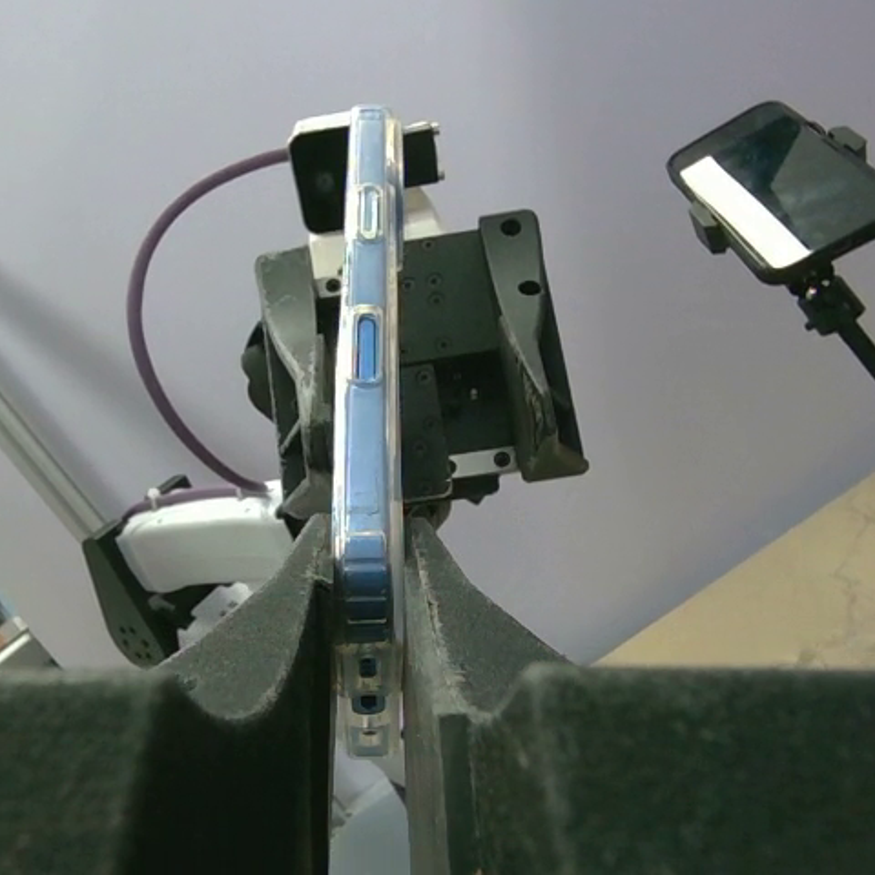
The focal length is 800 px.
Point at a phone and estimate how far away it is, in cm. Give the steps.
Pixel: (797, 195)
Opposite edges: (728, 241), (837, 144)
Size in pixels = √((837 − 728)² + (241 − 144)²) = 146 px
True size ≈ 7.7 cm
Distance = focal length × true size / size in pixels = 800 × 7.7 / 146 = 42.2 cm
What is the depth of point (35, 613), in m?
0.925
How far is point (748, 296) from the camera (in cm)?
71.3
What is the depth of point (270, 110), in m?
0.733
